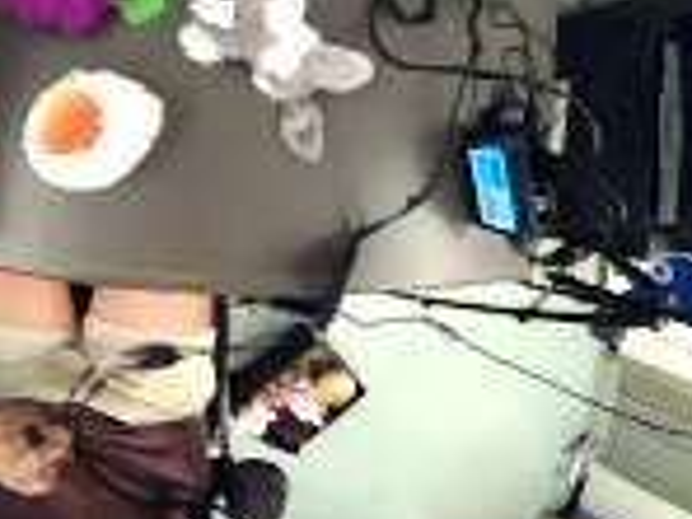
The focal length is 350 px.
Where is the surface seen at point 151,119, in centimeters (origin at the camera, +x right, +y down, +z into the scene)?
(-16.6, -10.6, 25.9)

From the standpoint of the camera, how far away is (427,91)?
14.32 inches

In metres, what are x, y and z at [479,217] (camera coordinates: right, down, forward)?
(0.173, -0.049, 0.442)

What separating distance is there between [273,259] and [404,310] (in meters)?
1.133

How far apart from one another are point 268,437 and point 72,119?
3.531ft

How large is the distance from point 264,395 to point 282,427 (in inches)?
8.11

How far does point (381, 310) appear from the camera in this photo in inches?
55.46

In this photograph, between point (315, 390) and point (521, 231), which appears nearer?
point (521, 231)

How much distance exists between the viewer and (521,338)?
1722 millimetres

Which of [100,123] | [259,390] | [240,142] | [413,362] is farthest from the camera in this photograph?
[413,362]

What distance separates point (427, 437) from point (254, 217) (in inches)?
65.73

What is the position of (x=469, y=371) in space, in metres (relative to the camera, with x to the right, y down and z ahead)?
(0.564, 0.555, 1.639)

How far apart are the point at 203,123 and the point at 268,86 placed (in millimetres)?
74

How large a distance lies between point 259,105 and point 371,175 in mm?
138

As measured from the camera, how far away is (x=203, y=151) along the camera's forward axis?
318 mm

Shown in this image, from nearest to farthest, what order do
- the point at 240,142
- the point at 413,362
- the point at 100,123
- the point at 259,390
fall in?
1. the point at 100,123
2. the point at 240,142
3. the point at 259,390
4. the point at 413,362

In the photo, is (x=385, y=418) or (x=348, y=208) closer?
(x=348, y=208)

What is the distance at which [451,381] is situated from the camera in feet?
5.320

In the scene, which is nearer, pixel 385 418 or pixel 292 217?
pixel 292 217

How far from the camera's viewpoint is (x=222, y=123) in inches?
12.45

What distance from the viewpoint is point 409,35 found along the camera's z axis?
34.7 centimetres

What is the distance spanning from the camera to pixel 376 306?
1.400 metres

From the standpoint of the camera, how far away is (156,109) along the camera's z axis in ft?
0.864
